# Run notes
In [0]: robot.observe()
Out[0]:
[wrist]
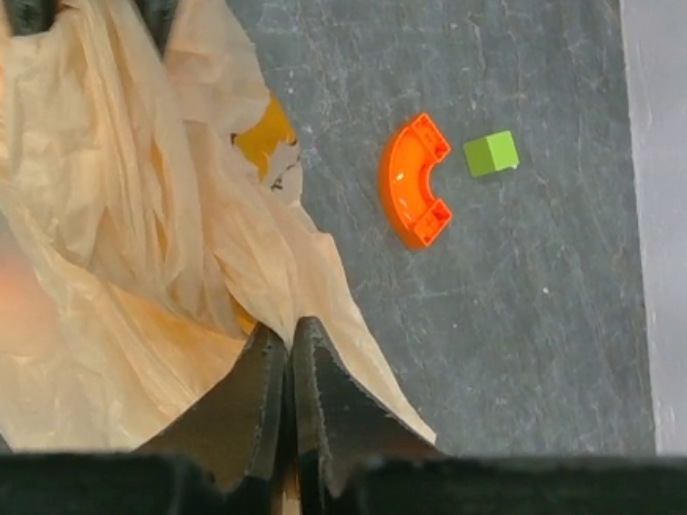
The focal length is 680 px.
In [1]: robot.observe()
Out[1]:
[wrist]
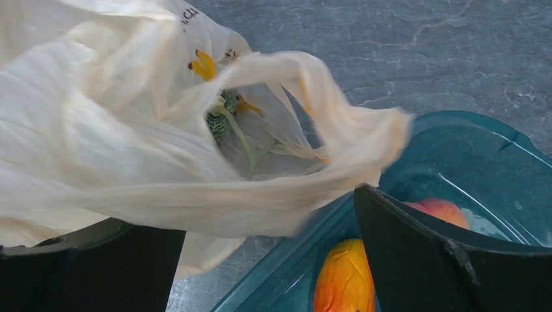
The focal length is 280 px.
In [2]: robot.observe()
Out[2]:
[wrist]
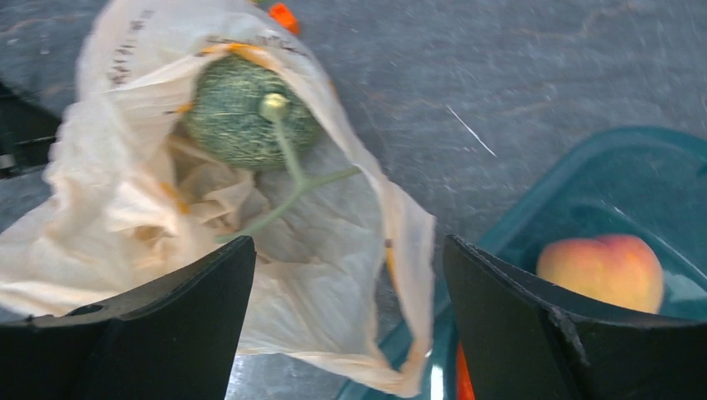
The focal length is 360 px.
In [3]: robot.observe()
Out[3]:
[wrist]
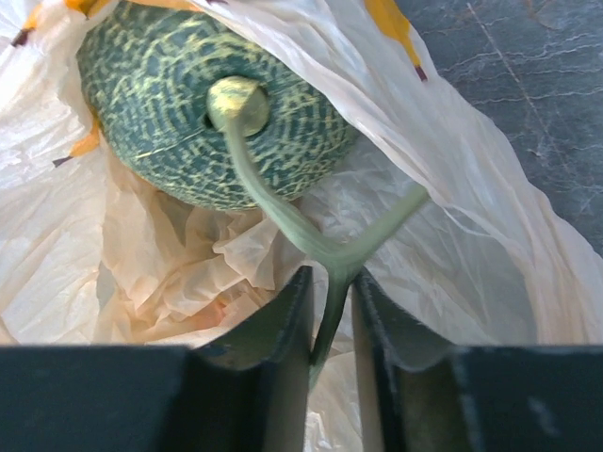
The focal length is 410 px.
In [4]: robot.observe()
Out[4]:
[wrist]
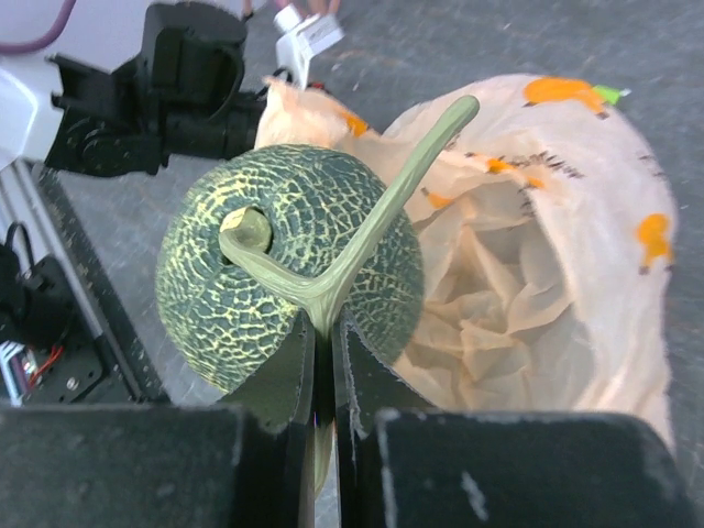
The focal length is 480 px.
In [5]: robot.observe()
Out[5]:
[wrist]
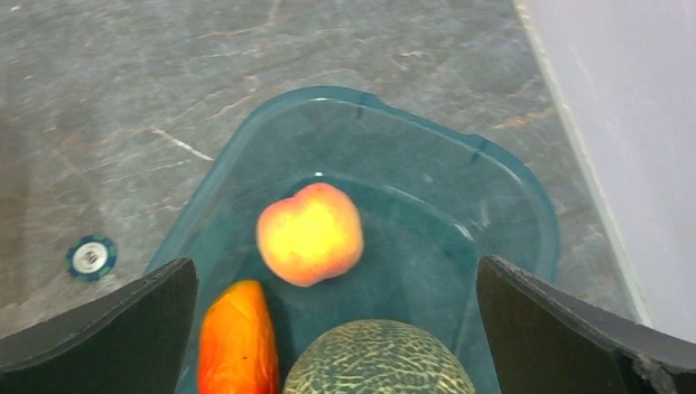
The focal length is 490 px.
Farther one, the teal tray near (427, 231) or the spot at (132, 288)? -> teal tray near (427, 231)
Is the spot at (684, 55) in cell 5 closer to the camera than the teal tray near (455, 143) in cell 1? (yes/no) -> No.
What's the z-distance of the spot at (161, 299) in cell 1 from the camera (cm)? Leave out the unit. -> 11.1
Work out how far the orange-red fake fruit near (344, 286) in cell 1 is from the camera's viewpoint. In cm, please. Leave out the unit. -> 24.5
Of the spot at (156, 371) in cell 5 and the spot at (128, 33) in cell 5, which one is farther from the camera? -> spot at (128, 33) in cell 5
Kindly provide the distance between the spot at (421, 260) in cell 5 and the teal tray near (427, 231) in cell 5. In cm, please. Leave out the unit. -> 2.8
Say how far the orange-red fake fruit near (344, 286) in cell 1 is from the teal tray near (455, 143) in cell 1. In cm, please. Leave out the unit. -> 17.5
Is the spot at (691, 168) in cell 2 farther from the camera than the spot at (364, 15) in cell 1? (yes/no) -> No.
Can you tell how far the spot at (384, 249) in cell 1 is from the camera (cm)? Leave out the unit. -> 11.0
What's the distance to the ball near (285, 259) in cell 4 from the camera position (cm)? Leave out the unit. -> 15.4
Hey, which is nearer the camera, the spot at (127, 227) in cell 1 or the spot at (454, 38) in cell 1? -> spot at (127, 227) in cell 1
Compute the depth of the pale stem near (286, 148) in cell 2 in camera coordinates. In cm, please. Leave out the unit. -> 27.6
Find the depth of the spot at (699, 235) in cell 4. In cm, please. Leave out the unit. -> 41.4
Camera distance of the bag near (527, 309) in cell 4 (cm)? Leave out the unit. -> 33.1
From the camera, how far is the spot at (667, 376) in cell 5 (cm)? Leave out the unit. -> 6.4
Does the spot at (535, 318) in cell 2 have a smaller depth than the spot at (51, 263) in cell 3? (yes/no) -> Yes.
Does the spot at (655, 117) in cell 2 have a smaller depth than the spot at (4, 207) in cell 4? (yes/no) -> Yes.
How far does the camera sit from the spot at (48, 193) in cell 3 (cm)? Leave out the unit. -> 15.6
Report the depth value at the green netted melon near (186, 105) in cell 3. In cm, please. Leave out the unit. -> 13.2
